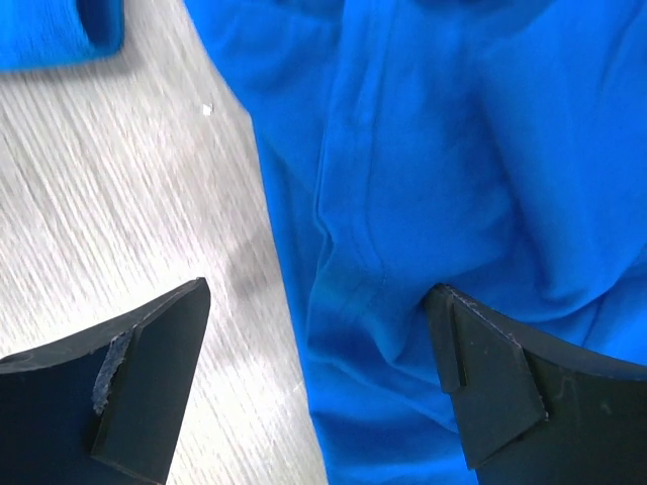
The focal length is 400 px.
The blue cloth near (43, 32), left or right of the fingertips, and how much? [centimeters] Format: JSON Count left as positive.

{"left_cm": 10}

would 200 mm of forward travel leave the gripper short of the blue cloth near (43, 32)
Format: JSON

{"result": false}

